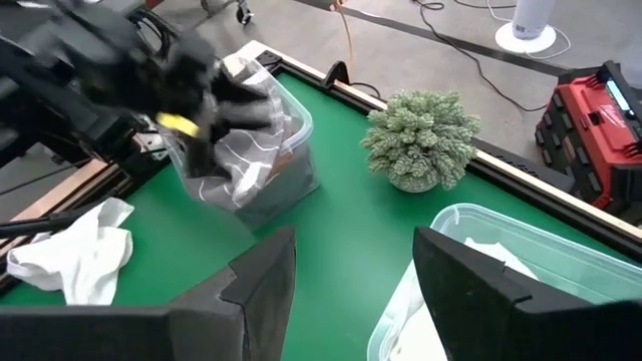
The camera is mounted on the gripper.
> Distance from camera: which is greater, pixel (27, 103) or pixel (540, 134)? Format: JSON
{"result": "pixel (540, 134)"}
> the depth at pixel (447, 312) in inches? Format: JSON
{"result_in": 3.2}
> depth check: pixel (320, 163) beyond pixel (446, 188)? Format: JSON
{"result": true}
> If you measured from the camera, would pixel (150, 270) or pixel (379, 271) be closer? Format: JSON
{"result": "pixel (379, 271)"}
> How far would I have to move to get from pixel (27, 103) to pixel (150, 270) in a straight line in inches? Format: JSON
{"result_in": 20.4}
